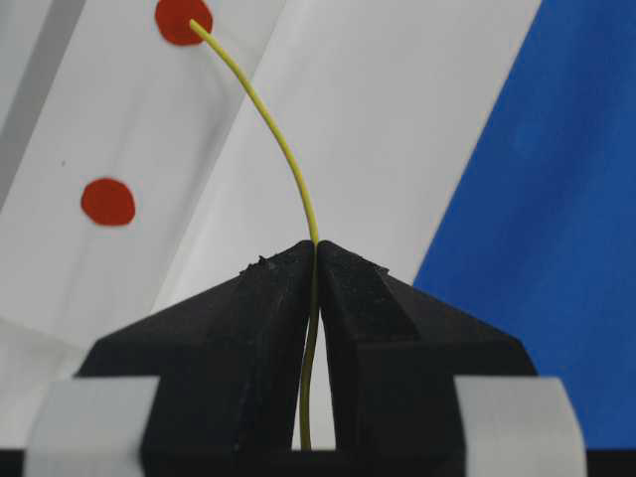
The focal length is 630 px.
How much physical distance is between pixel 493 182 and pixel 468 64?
47mm

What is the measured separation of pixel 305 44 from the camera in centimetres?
22.7

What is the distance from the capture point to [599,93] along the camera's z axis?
0.26m

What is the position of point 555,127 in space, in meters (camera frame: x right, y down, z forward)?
(0.100, -0.043, 0.254)

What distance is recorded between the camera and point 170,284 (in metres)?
0.23

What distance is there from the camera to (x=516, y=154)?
25.2 centimetres

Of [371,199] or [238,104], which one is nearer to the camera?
[238,104]

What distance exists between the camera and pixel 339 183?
0.24 m

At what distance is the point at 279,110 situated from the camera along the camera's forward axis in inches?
9.03

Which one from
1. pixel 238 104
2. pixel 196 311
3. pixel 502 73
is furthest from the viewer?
pixel 502 73

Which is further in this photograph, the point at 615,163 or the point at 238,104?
the point at 615,163

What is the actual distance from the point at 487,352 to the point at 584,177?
0.21 metres

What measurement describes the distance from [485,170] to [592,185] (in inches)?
1.90

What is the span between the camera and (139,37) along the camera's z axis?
0.18 meters

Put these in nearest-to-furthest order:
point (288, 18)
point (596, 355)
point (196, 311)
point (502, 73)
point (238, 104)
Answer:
point (196, 311) → point (238, 104) → point (288, 18) → point (502, 73) → point (596, 355)

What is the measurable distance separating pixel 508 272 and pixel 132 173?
155 mm

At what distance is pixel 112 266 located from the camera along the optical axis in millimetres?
199

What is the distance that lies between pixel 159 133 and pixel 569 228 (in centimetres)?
17.1

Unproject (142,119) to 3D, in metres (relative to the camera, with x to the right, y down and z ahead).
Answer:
(-0.049, -0.034, 0.188)

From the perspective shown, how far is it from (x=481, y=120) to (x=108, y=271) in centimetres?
15.0

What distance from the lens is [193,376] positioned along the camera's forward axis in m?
0.07

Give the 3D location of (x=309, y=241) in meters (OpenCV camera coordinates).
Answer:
(0.001, 0.002, 0.162)

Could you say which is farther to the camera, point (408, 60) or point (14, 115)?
point (408, 60)
